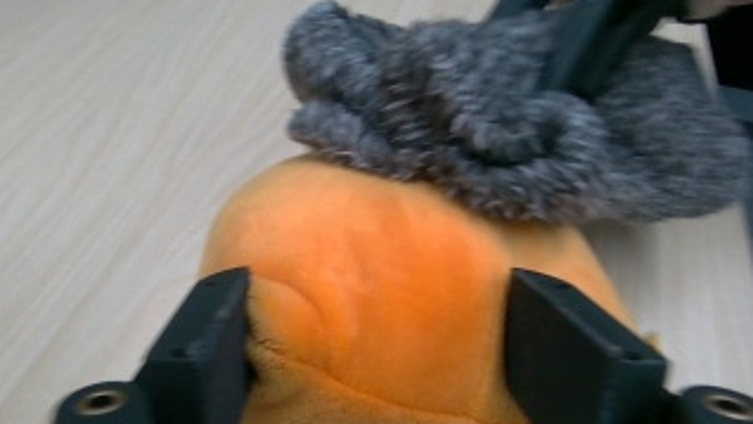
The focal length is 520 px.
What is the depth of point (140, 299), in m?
0.237
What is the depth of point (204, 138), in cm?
30.8
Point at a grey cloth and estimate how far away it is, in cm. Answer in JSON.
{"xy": [427, 110], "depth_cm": 12.7}
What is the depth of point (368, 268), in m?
0.096
